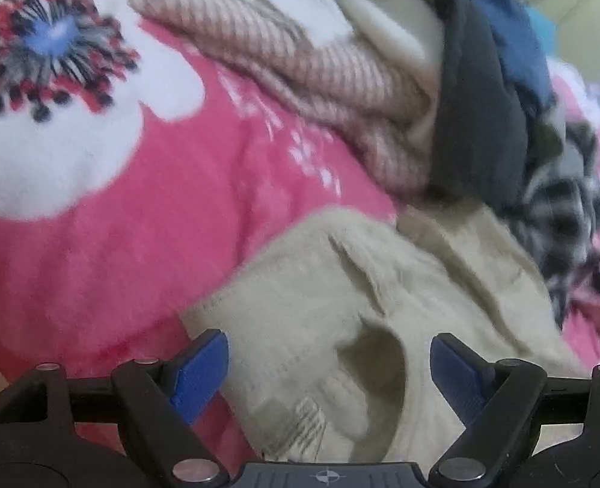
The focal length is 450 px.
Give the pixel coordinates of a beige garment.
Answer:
(388, 295)

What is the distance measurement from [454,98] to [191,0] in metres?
0.257

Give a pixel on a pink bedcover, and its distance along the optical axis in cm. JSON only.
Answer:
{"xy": [99, 223], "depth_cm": 19.5}

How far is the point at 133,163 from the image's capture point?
0.221 metres

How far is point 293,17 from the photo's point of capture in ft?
1.200

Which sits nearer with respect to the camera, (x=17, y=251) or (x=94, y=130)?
(x=17, y=251)

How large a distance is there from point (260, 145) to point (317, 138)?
0.104 metres

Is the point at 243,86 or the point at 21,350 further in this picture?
the point at 243,86

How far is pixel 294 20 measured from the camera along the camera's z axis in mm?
363

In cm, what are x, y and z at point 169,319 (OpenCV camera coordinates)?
(-5.8, 3.3, 19.3)

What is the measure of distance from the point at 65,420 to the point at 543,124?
49.8cm

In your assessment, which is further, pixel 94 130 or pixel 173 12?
pixel 173 12

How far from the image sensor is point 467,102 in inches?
15.76

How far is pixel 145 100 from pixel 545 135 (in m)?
0.402

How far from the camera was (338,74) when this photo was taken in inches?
15.46

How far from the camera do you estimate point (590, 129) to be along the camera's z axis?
21.76 inches

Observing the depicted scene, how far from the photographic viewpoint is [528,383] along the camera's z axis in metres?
0.087

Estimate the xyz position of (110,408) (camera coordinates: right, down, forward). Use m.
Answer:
(-0.043, 0.037, 0.091)

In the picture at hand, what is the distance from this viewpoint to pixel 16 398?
8.0cm
